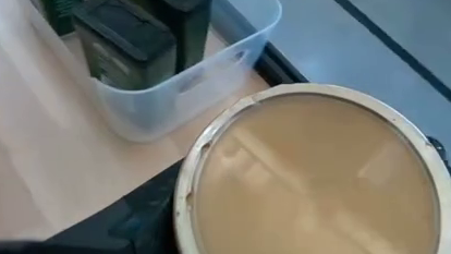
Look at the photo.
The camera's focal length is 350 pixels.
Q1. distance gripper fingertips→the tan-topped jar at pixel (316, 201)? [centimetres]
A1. approx. 3.4 cm

